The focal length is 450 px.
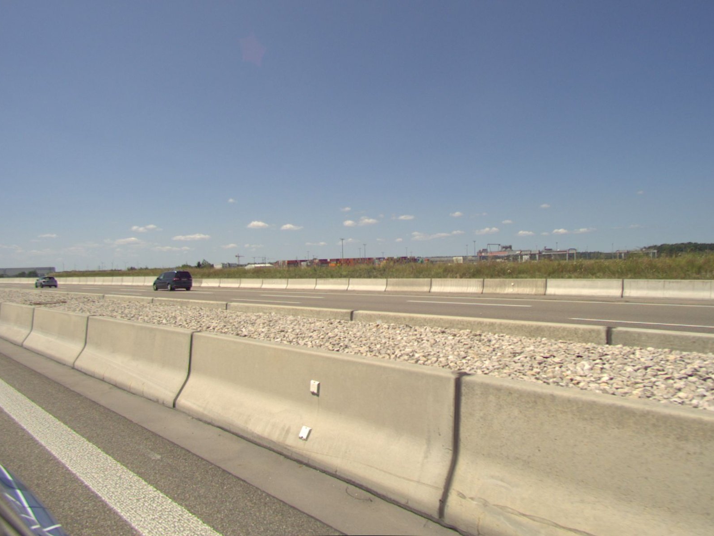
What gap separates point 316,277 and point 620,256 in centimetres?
2333

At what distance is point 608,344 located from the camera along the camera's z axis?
3988 mm

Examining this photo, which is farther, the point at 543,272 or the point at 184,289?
the point at 184,289

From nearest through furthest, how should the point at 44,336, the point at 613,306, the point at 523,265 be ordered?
the point at 44,336
the point at 613,306
the point at 523,265

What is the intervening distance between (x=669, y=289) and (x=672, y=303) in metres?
1.27

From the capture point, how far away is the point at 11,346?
9.78 metres

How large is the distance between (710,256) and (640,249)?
10.9 ft

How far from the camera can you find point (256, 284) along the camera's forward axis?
39863 mm

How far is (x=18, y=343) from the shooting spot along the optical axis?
9.87 m

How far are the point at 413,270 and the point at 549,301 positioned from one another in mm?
13494

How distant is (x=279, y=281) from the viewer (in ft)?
124

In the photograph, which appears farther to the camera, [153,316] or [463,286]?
[463,286]

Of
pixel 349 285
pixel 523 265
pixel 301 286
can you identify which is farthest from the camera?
pixel 301 286

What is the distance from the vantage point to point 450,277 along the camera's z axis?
97.9 feet

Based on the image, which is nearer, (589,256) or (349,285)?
(589,256)

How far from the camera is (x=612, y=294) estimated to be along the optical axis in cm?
2037

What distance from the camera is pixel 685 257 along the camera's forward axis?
21.8m

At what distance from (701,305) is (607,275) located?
702 centimetres

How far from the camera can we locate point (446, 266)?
101 ft

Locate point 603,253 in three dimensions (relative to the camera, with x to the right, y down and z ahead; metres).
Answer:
(14.00, -0.80, 24.85)

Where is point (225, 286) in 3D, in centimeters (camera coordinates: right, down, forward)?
(-1262, 175, 4321)

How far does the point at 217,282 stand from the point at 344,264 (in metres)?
14.5

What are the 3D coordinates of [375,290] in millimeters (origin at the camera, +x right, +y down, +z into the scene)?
(1313, 1485, 30083)
